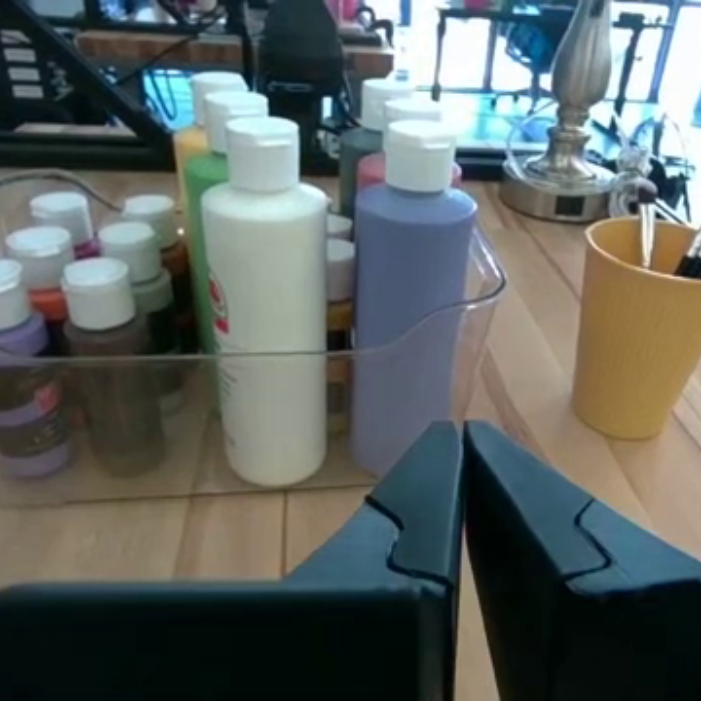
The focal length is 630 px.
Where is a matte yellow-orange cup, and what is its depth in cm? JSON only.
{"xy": [653, 312], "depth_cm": 30.2}
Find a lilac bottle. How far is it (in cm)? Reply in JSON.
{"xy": [413, 213], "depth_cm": 24.3}
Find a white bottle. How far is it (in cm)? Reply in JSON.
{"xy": [263, 211], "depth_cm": 22.9}
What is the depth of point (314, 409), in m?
0.280
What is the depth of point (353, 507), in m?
0.299
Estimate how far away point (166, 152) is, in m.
0.696
